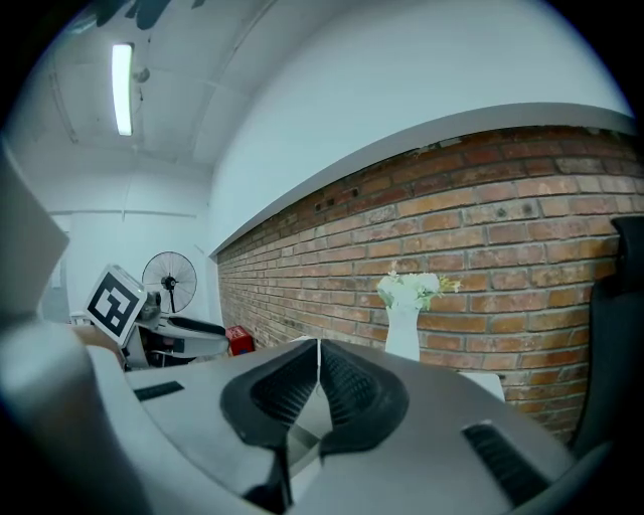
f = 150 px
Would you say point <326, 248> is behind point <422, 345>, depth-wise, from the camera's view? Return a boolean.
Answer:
true
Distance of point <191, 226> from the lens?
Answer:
about 1967 mm
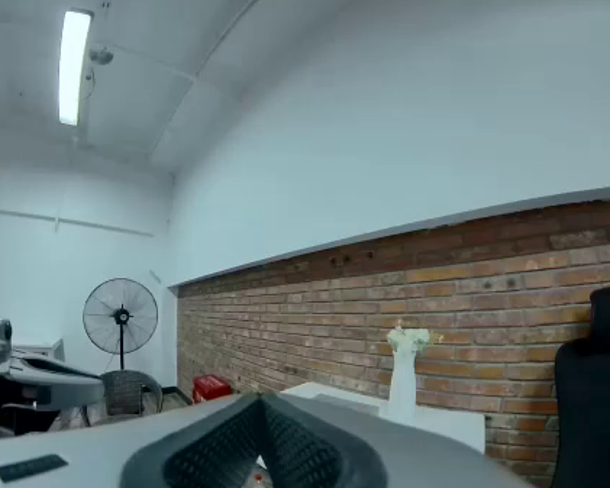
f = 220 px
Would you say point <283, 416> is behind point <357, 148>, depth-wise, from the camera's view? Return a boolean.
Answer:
false
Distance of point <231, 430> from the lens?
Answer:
about 70 mm
